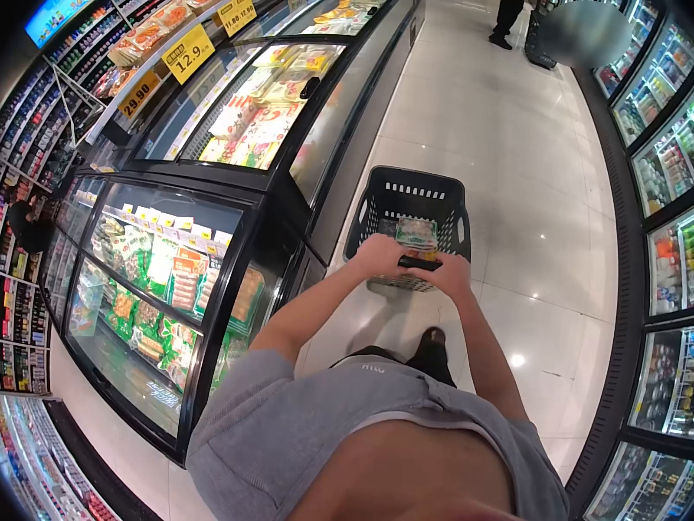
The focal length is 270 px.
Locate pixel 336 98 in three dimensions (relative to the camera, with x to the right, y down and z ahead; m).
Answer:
(-0.054, -0.724, 1.034)

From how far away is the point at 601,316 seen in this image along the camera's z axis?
95.7 cm

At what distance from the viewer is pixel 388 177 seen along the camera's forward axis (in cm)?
105.2

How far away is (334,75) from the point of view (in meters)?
0.779

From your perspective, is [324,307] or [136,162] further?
[136,162]

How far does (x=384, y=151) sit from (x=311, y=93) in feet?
2.678

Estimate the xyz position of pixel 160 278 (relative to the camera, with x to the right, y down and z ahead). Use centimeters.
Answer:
(-77.7, 6.5, 91.1)

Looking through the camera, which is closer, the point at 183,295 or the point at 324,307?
the point at 324,307

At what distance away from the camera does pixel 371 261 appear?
1.690 feet

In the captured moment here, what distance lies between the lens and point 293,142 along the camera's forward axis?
716 mm

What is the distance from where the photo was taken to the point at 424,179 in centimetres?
100.7

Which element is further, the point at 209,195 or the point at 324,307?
the point at 209,195

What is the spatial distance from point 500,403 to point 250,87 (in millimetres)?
1508

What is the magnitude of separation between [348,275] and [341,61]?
822 millimetres

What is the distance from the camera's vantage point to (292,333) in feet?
1.231

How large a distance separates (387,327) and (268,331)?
105.6cm

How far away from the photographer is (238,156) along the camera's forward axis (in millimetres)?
1022

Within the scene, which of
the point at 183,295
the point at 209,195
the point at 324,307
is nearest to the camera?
the point at 324,307

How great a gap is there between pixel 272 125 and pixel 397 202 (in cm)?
69.1

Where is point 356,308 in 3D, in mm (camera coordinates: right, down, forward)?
(46, 243, 1331)

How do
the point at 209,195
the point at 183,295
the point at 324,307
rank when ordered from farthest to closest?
the point at 183,295 → the point at 209,195 → the point at 324,307

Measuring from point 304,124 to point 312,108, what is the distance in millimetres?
71

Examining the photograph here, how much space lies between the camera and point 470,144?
1520 mm
